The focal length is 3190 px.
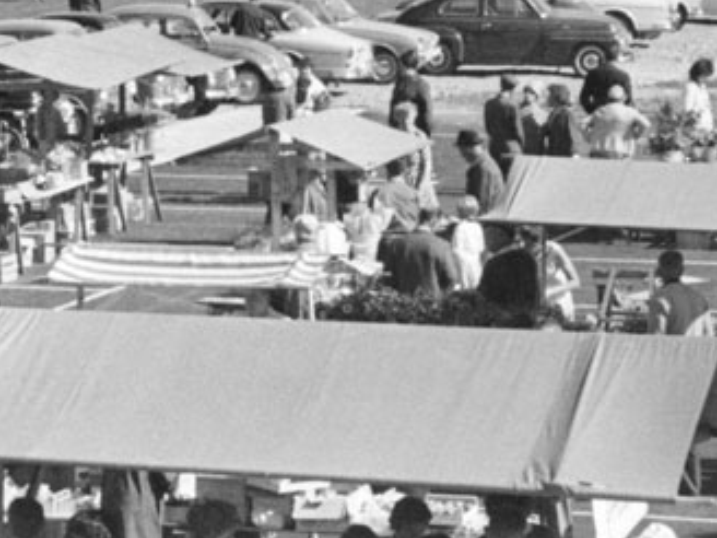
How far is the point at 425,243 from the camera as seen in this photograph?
24.3 metres

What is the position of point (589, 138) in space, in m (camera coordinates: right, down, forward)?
(2.40, -1.36, 33.64)

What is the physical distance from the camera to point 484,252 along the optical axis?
2673cm

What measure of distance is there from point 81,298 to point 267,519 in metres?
7.31

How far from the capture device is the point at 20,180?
32.1 metres

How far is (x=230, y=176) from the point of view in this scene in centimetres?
3870

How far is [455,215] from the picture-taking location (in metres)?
27.6

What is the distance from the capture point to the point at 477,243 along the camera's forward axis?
25929 mm

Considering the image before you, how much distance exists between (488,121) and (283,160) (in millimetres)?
4185

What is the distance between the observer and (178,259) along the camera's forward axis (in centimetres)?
2433

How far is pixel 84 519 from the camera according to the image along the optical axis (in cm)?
1359

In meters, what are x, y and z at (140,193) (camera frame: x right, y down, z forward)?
(-2.37, -0.82, 34.75)

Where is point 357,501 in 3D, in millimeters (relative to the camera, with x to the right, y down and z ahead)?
(-6, 1319, 18099)

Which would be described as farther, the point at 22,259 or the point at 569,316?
the point at 22,259

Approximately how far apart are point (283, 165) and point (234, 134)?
1.82 m

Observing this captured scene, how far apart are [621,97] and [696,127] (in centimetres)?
93

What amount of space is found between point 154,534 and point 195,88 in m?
24.2

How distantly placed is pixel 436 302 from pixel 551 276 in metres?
2.02

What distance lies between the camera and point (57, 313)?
51.0 feet
